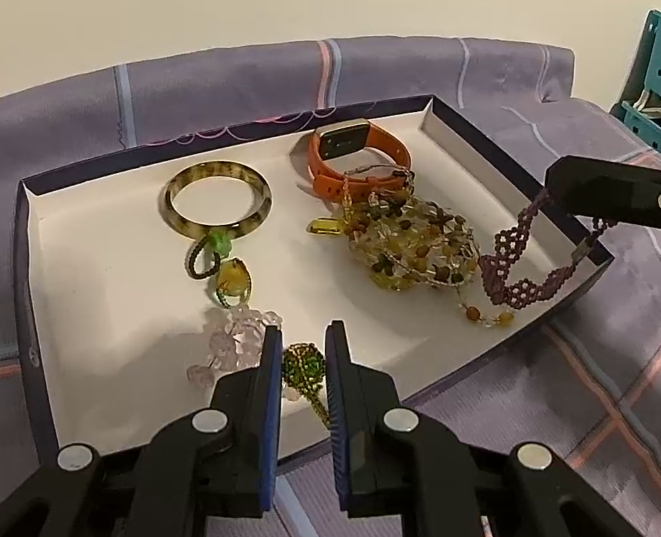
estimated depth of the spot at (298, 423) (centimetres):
17.3
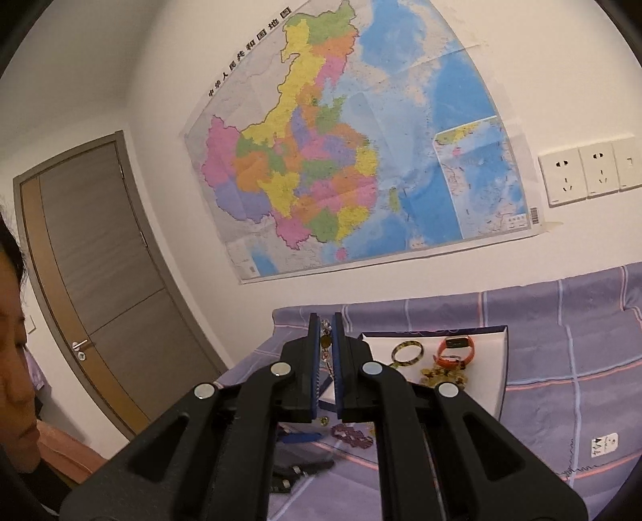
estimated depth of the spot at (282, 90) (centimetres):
46.8
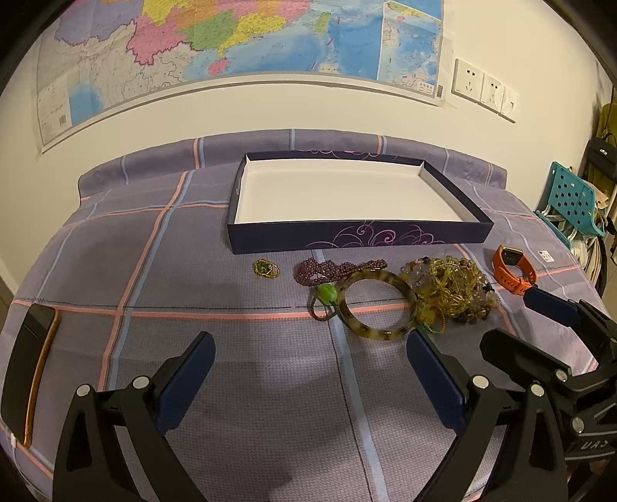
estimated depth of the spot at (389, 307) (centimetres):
17.2
